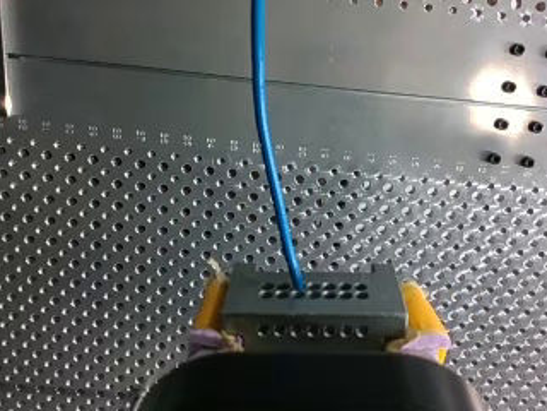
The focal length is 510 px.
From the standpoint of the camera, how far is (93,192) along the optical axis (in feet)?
1.542

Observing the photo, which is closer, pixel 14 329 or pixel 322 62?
pixel 322 62

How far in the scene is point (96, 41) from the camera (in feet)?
1.422

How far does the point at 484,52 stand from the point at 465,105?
0.144 feet

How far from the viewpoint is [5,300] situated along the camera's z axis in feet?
1.657

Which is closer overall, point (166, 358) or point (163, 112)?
point (163, 112)

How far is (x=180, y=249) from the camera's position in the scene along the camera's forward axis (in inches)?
18.94

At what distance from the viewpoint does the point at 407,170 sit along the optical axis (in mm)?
448

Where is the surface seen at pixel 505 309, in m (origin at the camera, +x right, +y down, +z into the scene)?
(0.224, 0.100, 0.483)

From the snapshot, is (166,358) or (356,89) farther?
(166,358)

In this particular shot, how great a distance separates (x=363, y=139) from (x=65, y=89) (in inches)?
9.95

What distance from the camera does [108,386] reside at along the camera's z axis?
0.528 m

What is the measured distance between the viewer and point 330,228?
46.7 centimetres

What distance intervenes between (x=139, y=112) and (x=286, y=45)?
136mm

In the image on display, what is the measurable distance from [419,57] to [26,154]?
346mm

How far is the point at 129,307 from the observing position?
501mm

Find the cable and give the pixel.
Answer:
[265, 136]

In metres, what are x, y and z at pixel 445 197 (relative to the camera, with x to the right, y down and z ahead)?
(0.154, -0.007, 0.453)
